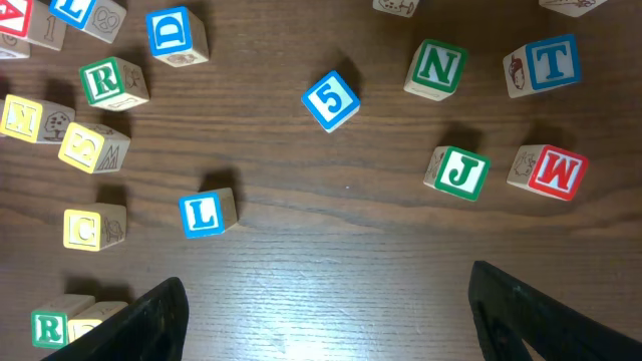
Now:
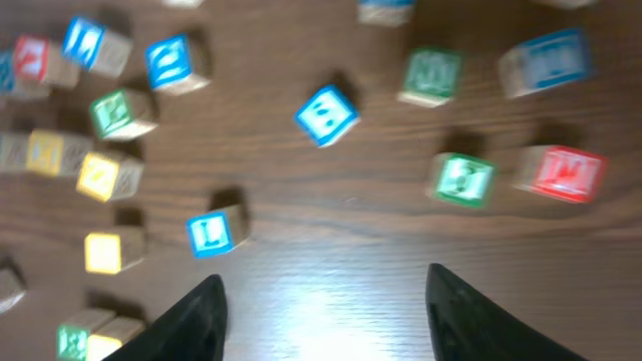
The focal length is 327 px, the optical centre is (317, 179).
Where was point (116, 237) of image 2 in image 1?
[97, 214]
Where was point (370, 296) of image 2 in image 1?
[360, 284]
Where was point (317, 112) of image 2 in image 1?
[322, 97]
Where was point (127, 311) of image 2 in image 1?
[109, 293]
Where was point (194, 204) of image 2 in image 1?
[183, 183]
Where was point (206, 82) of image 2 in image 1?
[205, 58]
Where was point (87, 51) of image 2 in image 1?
[79, 12]
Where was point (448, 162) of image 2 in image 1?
[447, 155]
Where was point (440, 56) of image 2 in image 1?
[446, 51]
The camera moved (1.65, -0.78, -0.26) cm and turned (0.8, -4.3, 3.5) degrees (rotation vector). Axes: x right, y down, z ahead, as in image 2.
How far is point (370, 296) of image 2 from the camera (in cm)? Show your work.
Match in image 1: (360, 284)
Lens distortion: small
With the camera's turn undone = (360, 284) rotated by (-0.8, 4.3, -3.5) degrees = (392, 287)
Shift in x = 392 - 370 = 22 px
Pixels from centre = 392 - 317 = 75 px
Depth = (focal length * move right - pixels from centre * move ahead) / shift = (327 * 1.65 - 75 * (-0.26)) / 22 = (539.55 - (-19.5)) / 22 = 559.05 / 22 = 25.4 cm
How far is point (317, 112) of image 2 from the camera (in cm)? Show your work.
Match in image 1: (322, 97)
Lens distortion: small
With the camera's turn undone = (322, 97) rotated by (-0.8, 4.3, -3.5) degrees = (342, 101)
Shift in x = 342 - 317 = 25 px
Pixels from centre = 342 - 317 = 25 px
Depth = (focal length * move right - pixels from centre * move ahead) / shift = (327 * 1.65 - 25 * (-0.26)) / 25 = (539.55 - (-6.5)) / 25 = 546.05 / 25 = 21.8 cm
